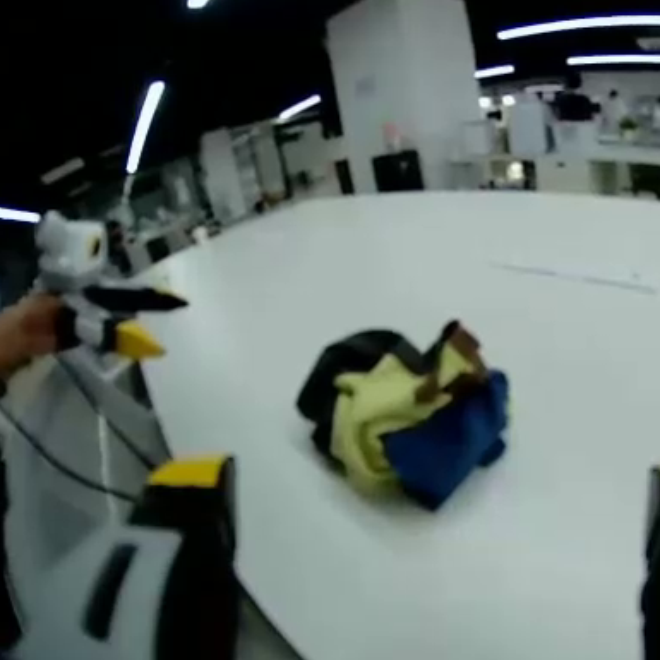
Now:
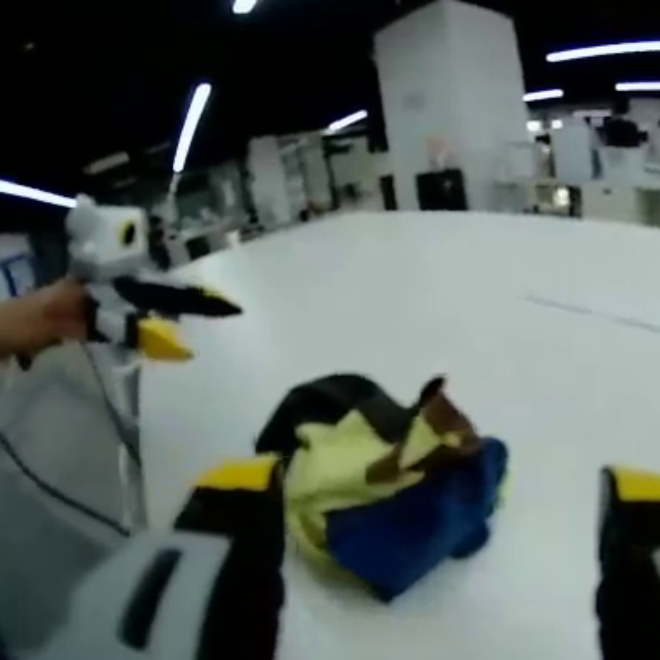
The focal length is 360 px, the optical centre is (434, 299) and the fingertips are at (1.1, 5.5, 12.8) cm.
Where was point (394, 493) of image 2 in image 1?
[430, 414]
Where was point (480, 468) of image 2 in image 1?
[491, 393]
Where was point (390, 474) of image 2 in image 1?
[431, 394]
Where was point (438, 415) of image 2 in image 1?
[463, 344]
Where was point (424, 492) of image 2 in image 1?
[451, 413]
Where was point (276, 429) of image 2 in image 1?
[316, 384]
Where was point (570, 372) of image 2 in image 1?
[545, 323]
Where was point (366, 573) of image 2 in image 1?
[415, 484]
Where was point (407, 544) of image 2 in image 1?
[444, 457]
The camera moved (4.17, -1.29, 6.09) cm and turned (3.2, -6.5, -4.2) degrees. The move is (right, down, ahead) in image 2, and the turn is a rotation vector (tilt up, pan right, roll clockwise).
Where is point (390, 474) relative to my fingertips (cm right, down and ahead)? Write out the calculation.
Same point in image 1: (431, 394)
Lens distortion: noticeable, but triangulation still works here
Corrected for the turn = (431, 394) rotated by (-3.2, 6.5, 4.2) degrees = (464, 417)
Shift in x = 464 − 390 = 74 px
Pixels from centre = 464 − 434 = 30 px
Depth = (focal length × move right − pixels from centre × move ahead) ÷ shift = (360 × 4.17 − 30 × 6.09) ÷ 74 = (1501.2 − 182.7) ÷ 74 = 1318.5 ÷ 74 = 17.8 cm
Right of the camera ≈ -2.4 cm
Down from the camera ≈ 9.4 cm
Offset = (right, down, depth) − fingertips = (-2.4, 9.4, 17.8) − (1.1, 5.5, 12.8) = (-3.5, 3.9, 5.0) cm
Would the fingertips close on that exact spot? no
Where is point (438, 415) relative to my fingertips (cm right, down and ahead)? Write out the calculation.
Same point in image 1: (463, 344)
Lens distortion: small
Corrected for the turn = (463, 344) rotated by (-3.2, 6.5, 4.2) degrees = (501, 369)
Shift in x = 501 − 438 = 63 px
Pixels from centre = 501 − 434 = 67 px
Depth = (focal length × move right − pixels from centre × move ahead) ÷ shift = (360 × 4.17 − 67 × 6.09) ÷ 63 = (1501.2 − 408.03) ÷ 63 = 1093.17 ÷ 63 = 17.4 cm
Right of the camera ≈ 0.2 cm
Down from the camera ≈ 5.8 cm
Offset = (right, down, depth) − fingertips = (0.2, 5.8, 17.4) − (1.1, 5.5, 12.8) = (-0.9, 0.3, 4.6) cm
Would the fingertips close on that exact spot? no
